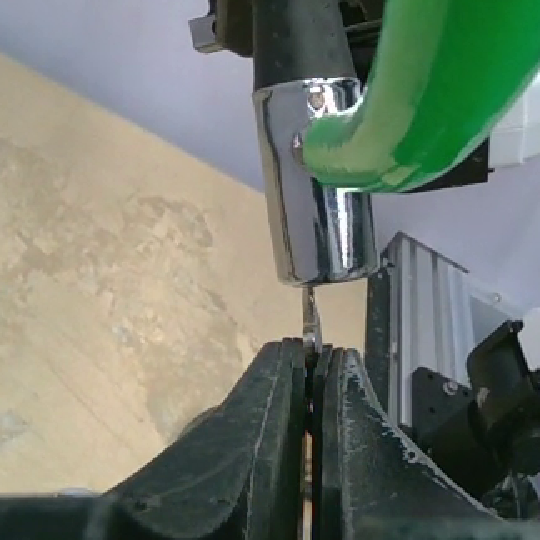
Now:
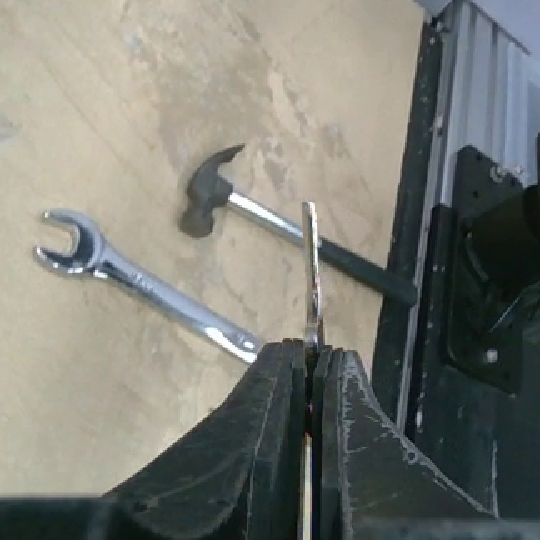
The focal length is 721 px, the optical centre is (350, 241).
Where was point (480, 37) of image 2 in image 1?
[421, 266]
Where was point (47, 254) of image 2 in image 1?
hidden
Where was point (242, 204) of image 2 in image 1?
hidden
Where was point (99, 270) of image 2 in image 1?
hidden
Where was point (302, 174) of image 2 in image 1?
hidden
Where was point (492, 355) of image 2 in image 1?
out of view
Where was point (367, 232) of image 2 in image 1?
hidden
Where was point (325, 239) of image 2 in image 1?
hidden
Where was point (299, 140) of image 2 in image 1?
hidden
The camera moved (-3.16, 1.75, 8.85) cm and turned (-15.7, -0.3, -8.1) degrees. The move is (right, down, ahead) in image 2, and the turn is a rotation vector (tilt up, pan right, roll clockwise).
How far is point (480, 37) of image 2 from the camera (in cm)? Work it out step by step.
Same point in image 1: (421, 266)
Lens distortion: small
With the camera's turn undone = (421, 266) rotated by (15.7, 0.3, 8.1) degrees = (437, 76)
Disparity in x = 437 - 480 = -43 px
Pixels from centre = 437 - 350 = 87 px
Depth = (focal length · move right - pixels from centre · move ahead) / disparity = (721 · (-3.16) - 87 · 8.85) / (-43) = (-2278.36 - 769.95) / (-43) = -3048.31 / (-43) = 70.9 cm
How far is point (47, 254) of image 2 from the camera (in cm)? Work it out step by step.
Same point in image 1: hidden, so can't triangulate
Depth ≈ 33.4 cm
